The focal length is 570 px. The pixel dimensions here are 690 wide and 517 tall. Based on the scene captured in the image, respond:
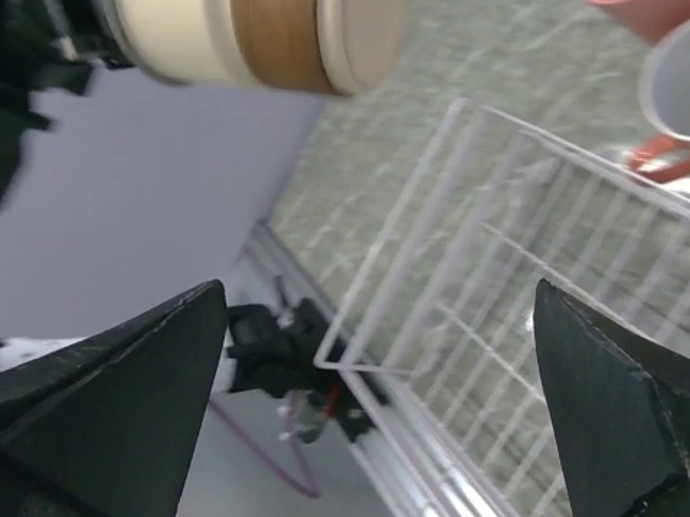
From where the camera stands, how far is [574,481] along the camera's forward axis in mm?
112

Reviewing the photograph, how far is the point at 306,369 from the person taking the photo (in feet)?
2.099

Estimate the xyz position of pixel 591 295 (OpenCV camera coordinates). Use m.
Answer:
(0.203, 0.031, 0.451)

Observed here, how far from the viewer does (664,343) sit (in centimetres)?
40.0

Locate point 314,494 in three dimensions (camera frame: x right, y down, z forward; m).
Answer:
(-0.033, 0.271, 0.674)

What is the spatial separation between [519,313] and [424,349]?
0.391 feet

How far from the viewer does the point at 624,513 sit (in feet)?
0.284

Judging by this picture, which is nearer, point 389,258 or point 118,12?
point 118,12

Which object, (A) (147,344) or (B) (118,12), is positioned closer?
(A) (147,344)

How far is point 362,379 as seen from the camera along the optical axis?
25.23 inches

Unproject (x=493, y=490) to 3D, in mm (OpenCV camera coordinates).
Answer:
(130, 201, 493)

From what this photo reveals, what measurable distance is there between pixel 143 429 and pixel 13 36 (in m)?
0.285

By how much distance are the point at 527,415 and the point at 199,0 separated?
422mm

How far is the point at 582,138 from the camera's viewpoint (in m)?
0.480

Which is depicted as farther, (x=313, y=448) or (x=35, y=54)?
(x=313, y=448)

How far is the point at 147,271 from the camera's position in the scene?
85.6cm

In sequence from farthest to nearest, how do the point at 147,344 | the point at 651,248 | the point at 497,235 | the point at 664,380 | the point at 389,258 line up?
the point at 389,258 > the point at 497,235 > the point at 651,248 > the point at 147,344 > the point at 664,380

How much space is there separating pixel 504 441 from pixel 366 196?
33.6 centimetres

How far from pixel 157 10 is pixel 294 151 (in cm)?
68.0

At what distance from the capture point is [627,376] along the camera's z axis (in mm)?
84

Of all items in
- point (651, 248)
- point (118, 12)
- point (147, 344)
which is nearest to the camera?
point (147, 344)

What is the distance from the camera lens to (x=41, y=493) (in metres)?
0.079

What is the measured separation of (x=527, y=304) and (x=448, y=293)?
9.5 centimetres
